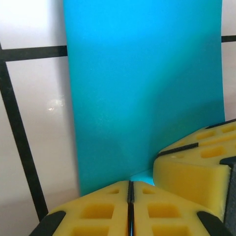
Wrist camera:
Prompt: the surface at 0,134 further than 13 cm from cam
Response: No.

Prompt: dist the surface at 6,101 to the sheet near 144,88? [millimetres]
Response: 57

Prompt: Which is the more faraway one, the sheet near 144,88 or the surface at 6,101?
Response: sheet near 144,88

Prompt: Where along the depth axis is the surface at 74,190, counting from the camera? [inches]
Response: 3

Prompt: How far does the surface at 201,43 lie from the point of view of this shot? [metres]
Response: 0.11

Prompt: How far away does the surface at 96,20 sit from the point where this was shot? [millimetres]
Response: 79

